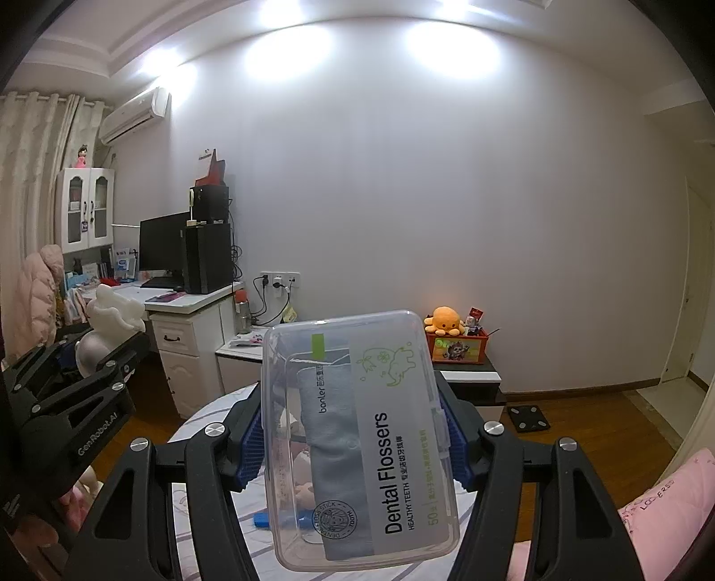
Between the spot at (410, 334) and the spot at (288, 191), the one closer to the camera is the spot at (410, 334).
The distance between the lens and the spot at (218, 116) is 4.4 ft.
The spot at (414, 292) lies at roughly 4.9 ft from the camera.
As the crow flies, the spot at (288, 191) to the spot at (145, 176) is 4.4 ft.
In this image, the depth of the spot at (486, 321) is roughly 4.9 ft.
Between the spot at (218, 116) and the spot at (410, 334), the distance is 6.6 ft.
